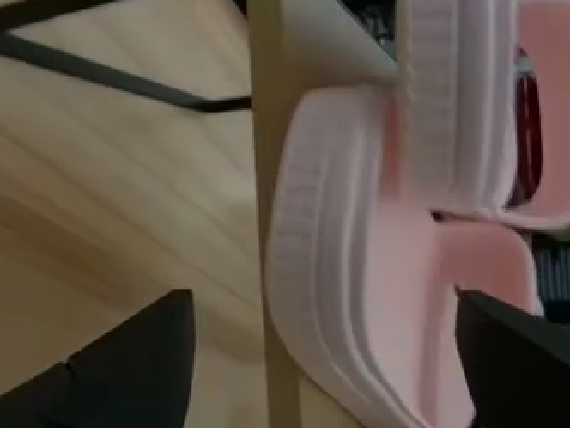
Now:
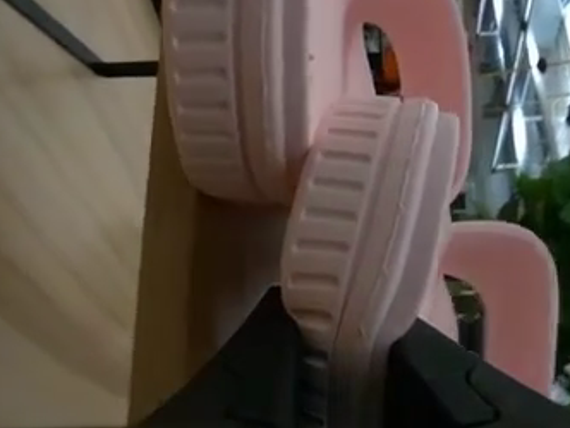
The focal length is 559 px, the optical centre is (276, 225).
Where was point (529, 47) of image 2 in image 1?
out of view
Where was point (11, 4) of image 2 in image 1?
[133, 86]
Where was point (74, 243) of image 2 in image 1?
[213, 258]
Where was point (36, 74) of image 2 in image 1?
[161, 134]
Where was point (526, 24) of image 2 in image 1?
out of view
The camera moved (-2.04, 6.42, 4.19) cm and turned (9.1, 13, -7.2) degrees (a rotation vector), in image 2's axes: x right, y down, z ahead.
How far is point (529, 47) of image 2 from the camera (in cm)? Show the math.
In image 1: out of view, so can't triangulate
Depth by eye ≈ 468.3 cm
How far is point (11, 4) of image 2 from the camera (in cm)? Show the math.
In image 1: (133, 86)
Lens distortion: small
Without the rotation = (133, 86) rotated by (-9.1, -13, 7.2) degrees = (9, 144)
Shift in y = 144 - 4 = 140 px
Pixels from centre = 144 - 225 = -81 px
Depth = (focal length * move down - pixels from centre * move ahead) / shift = (559 * 6.42 - (-81) * 4.19) / 140 = (3588.78 - (-339.39)) / 140 = 3928.17 / 140 = 28.1 cm
